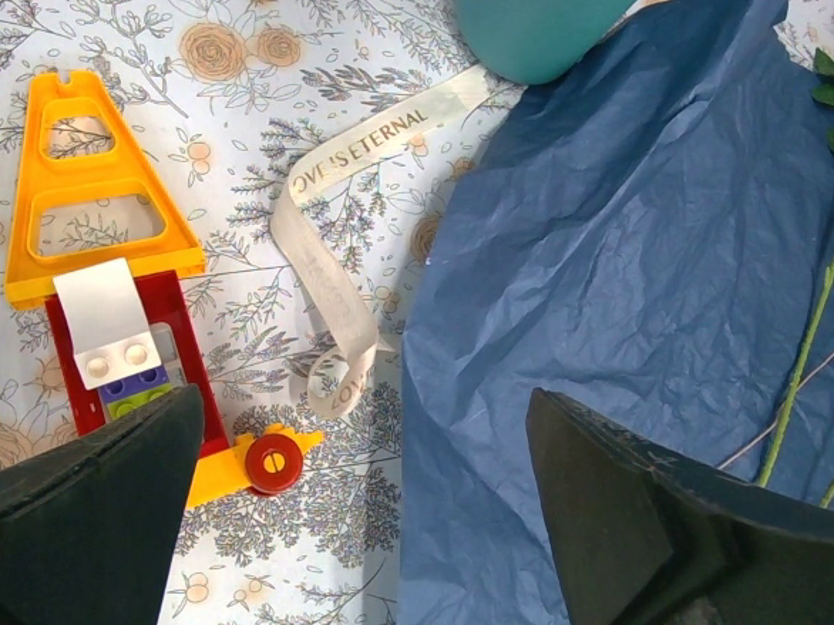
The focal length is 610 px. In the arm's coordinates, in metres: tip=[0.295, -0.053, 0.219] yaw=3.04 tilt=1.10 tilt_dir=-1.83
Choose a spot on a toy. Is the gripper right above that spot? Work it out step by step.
Toy: at (107, 289)
Spot straight below the gripper: (278, 430)
Offset right in the picture ≈ -0.079 m
Offset up in the picture ≈ 0.060 m
Picture right, in the arm's axes = (cos(yaw), sin(yaw)) = (cos(3.04), sin(3.04)) = (-0.995, 0.101)
Picture up, in the arm's axes = (-sin(yaw), cos(yaw)) = (-0.101, -0.995)
Move = offset right × picture right + offset up × picture up = -0.079 × (-0.995, 0.101) + 0.060 × (-0.101, -0.995) = (0.073, -0.068) m
Goal = tip + move = (0.295, -0.053) + (0.073, -0.068) = (0.368, -0.121) m
Distance to move = √(0.073² + (-0.068)²) = 0.100 m
Lined up (within 0.02 m)? 0.100 ≥ 0.02, so no
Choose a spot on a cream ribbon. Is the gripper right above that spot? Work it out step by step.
Cream ribbon: at (359, 147)
Spot straight below the gripper: (278, 430)
Offset right in the picture ≈ 0.053 m
Offset up in the picture ≈ 0.179 m
Picture right, in the arm's axes = (cos(yaw), sin(yaw)) = (cos(3.04), sin(3.04)) = (-0.995, 0.101)
Picture up, in the arm's axes = (-sin(yaw), cos(yaw)) = (-0.101, -0.995)
Move = offset right × picture right + offset up × picture up = 0.053 × (-0.995, 0.101) + 0.179 × (-0.101, -0.995) = (-0.071, -0.173) m
Goal = tip + move = (0.295, -0.053) + (-0.071, -0.173) = (0.224, -0.226) m
Distance to move = √((-0.071)² + (-0.173)²) = 0.187 m
Lined up (within 0.02 m)? 0.187 ≥ 0.02, so no
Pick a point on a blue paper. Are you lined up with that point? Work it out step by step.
Blue paper: at (639, 232)
Spot straight below the gripper: (278, 430)
Offset right in the picture ≈ 0.243 m
Offset up in the picture ≈ 0.134 m
Picture right, in the arm's axes = (cos(yaw), sin(yaw)) = (cos(3.04), sin(3.04)) = (-0.995, 0.101)
Picture up, in the arm's axes = (-sin(yaw), cos(yaw)) = (-0.101, -0.995)
Move = offset right × picture right + offset up × picture up = 0.243 × (-0.995, 0.101) + 0.134 × (-0.101, -0.995) = (-0.255, -0.109) m
Goal = tip + move = (0.295, -0.053) + (-0.255, -0.109) = (0.040, -0.162) m
Distance to move = √((-0.255)² + (-0.109)²) = 0.277 m
Lined up (within 0.02 m)? 0.277 ≥ 0.02, so no
